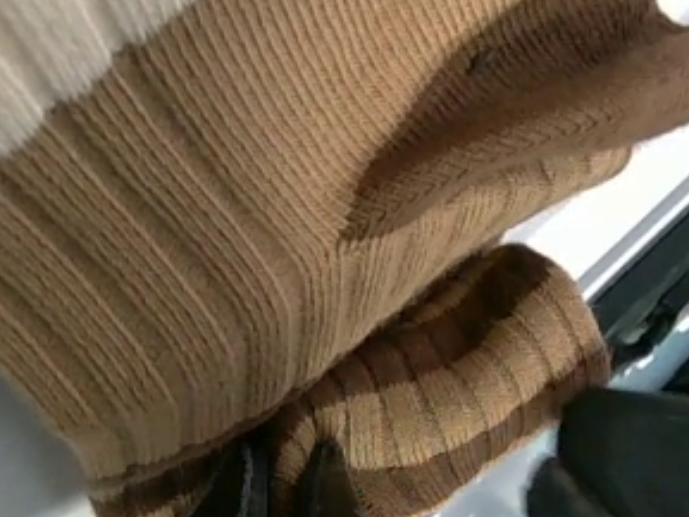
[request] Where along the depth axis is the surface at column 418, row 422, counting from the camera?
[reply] 0.142 metres.
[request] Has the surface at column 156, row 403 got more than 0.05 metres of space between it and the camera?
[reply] Yep.
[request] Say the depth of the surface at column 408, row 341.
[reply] 0.146 metres.
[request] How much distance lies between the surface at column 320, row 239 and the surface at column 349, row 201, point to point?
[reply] 0.005 metres.
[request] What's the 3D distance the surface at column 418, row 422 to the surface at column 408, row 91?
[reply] 0.060 metres.
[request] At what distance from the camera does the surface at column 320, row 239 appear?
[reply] 0.102 metres.
